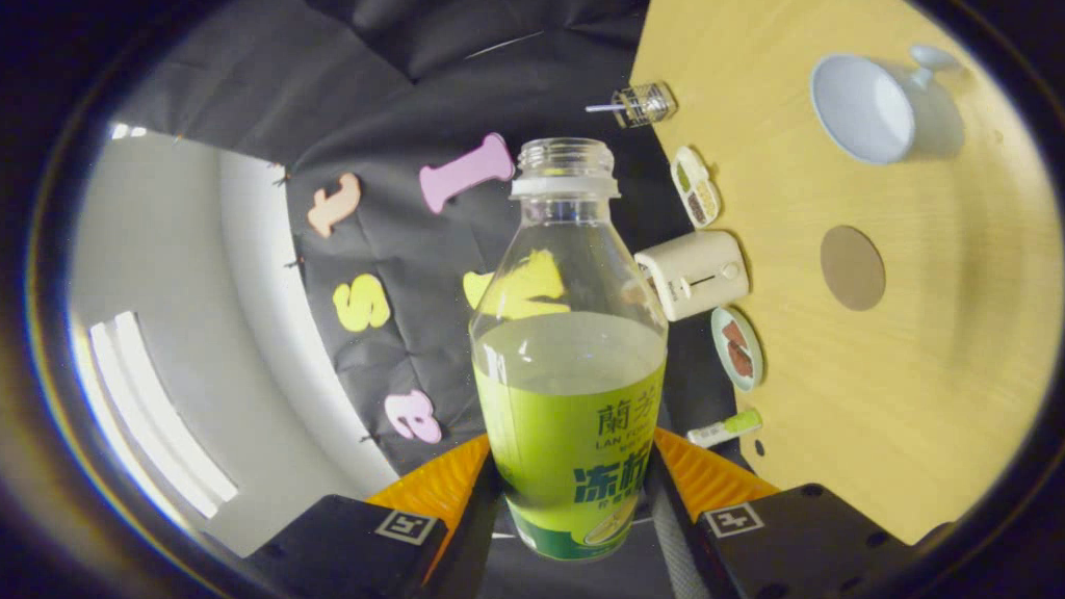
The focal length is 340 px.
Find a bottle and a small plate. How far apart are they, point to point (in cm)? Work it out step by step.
Bottle: at (570, 319), depth ≈ 8.9 cm
Small plate: at (732, 330), depth ≈ 66.5 cm
Difference across the image ≈ 37.5 cm
Depth difference = 66.5 − 8.9 = 57.6 cm
Straight-line distance = √(difference across the image² + depth difference²) = √(37.5² + 57.6²) = 68.7 cm
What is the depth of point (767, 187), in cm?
39.9
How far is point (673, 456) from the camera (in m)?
0.108
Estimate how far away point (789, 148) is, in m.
0.299
